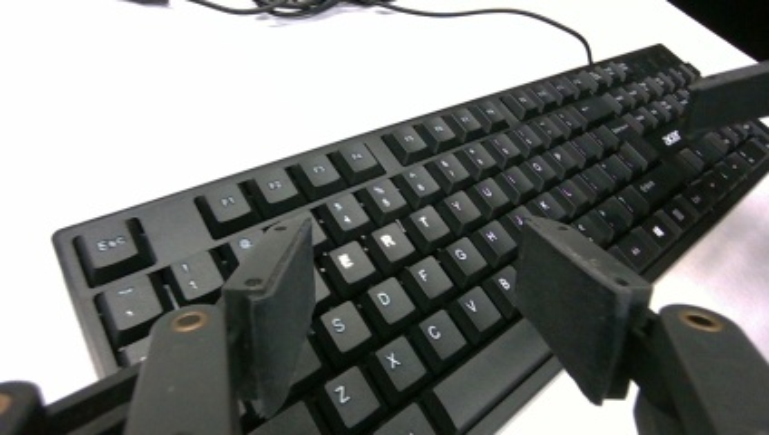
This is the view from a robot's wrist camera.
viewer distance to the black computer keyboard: 14 cm
